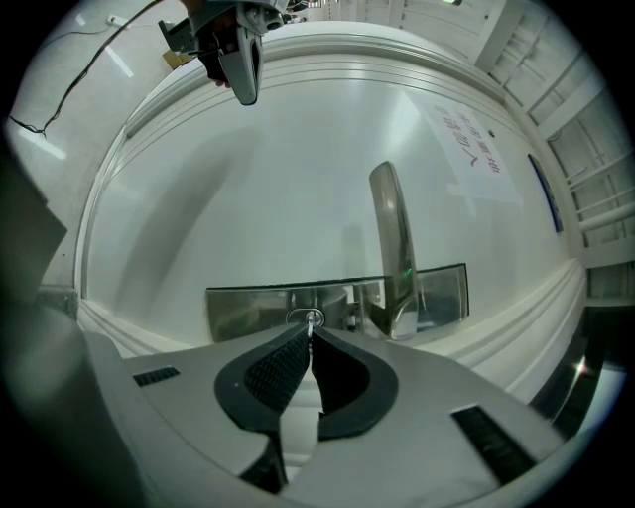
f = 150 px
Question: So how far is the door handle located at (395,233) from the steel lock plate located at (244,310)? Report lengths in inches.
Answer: Roughly 6.5 inches

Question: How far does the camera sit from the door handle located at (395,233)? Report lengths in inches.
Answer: Roughly 3.7 inches

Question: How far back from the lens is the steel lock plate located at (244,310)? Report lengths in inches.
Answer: Roughly 5.9 inches

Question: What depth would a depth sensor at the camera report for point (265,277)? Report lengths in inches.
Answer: Roughly 6.4 inches

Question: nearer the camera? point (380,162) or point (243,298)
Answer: Point (243,298)

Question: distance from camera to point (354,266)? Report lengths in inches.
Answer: Roughly 6.3 inches

